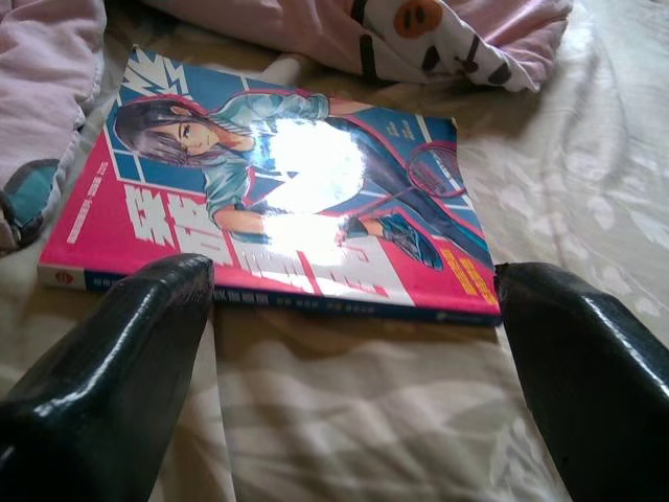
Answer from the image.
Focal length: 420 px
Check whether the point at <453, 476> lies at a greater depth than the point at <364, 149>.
No.
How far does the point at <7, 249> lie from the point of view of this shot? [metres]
0.166
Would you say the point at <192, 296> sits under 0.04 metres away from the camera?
No.
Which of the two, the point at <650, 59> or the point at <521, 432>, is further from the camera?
point at <650, 59>
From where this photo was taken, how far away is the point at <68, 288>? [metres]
0.164
